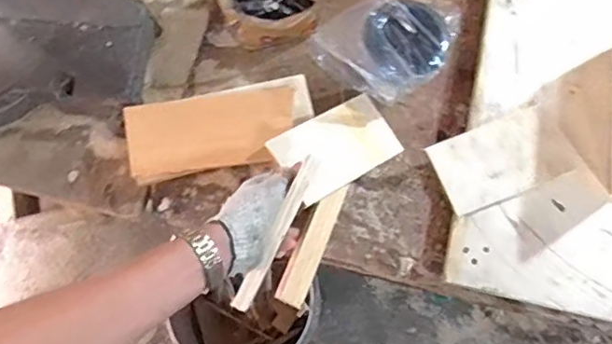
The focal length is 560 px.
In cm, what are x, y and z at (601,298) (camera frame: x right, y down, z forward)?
(32.4, 13.9, 60.9)

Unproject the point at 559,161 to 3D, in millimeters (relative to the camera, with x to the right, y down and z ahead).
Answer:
(296, -12, 648)

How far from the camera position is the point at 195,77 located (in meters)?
0.747

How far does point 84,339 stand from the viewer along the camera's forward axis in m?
0.439

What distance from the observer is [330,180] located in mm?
666

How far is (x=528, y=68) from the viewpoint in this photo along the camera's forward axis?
687mm

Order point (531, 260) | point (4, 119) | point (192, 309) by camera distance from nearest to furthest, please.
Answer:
point (531, 260)
point (4, 119)
point (192, 309)

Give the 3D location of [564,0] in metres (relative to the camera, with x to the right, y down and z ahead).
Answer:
(0.334, -0.221, 0.713)

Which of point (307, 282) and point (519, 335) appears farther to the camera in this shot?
point (519, 335)

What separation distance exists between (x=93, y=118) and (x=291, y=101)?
0.264 m

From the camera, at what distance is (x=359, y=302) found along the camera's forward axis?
1.368 m

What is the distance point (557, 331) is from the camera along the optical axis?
51.67 inches

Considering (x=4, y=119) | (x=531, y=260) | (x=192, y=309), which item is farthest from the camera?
(x=192, y=309)

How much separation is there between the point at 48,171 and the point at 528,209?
1.941 feet

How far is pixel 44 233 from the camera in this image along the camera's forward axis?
1452 millimetres

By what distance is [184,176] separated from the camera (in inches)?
27.49

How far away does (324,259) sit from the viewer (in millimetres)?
666

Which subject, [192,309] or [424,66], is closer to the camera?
[424,66]

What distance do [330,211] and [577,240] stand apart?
0.282 meters

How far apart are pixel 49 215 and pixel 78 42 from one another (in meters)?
0.872

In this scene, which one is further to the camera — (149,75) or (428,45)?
(149,75)

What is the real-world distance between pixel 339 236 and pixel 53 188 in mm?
369

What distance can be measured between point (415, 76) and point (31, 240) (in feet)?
3.900
